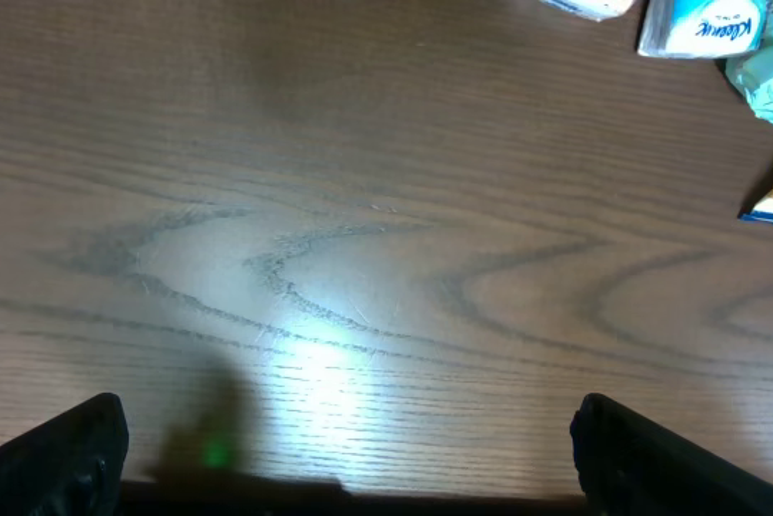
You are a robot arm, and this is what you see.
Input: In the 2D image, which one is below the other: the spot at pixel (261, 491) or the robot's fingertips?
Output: In the 2D image, the spot at pixel (261, 491) is below the robot's fingertips.
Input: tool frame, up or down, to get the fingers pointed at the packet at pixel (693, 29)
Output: To aim directly at the packet at pixel (693, 29), the end effector must shift, in its own frame, up.
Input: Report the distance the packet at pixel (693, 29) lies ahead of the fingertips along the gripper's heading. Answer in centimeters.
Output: The forward distance from the fingertips along the tool axis to the packet at pixel (693, 29) is 18.8 cm.
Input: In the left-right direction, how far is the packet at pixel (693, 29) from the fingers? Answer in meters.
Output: Laterally, the packet at pixel (693, 29) lies away from the gripper tips by 0.175 m to the right.
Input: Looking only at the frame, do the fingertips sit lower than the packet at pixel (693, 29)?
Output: Yes.
